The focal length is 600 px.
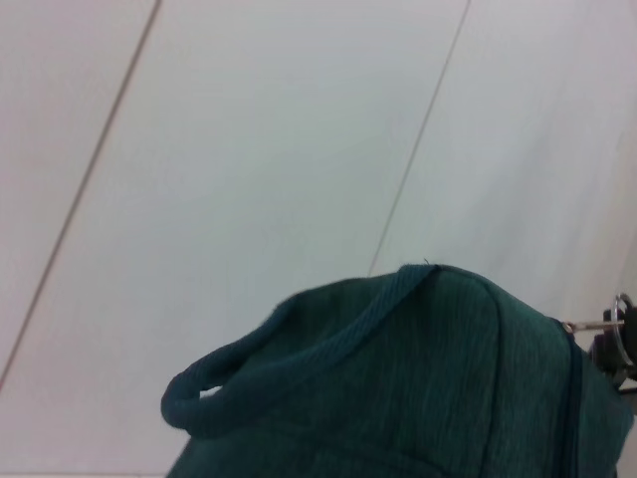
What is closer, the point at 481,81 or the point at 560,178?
the point at 481,81

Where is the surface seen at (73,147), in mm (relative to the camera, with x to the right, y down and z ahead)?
(-163, -64, 415)

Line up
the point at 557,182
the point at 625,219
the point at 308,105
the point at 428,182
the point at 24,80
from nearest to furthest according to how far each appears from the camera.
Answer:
the point at 24,80
the point at 308,105
the point at 428,182
the point at 557,182
the point at 625,219

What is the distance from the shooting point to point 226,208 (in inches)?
20.88

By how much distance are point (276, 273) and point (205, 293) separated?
8.8 centimetres

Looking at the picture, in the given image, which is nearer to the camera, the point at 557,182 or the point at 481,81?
the point at 481,81

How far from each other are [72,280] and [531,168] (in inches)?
31.45

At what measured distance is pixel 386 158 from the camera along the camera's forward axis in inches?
27.33

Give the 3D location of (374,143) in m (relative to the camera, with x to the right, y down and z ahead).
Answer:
(0.069, -0.109, 0.671)

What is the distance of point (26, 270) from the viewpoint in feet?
1.354

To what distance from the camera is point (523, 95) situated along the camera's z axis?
0.918 metres

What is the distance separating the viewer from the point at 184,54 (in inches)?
18.22

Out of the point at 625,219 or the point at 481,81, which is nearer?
the point at 481,81

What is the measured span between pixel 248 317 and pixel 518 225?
607mm

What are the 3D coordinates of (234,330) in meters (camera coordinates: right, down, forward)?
(-0.074, 0.084, 0.574)

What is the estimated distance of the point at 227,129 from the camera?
0.510m

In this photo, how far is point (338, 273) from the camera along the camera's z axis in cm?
67.8

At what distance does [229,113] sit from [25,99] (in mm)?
167

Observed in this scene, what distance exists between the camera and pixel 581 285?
4.483 feet

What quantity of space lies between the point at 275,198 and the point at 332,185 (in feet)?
0.276

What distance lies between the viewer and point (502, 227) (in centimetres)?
97.7

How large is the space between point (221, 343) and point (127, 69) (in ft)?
0.851

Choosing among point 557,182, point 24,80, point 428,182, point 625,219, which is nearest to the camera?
point 24,80
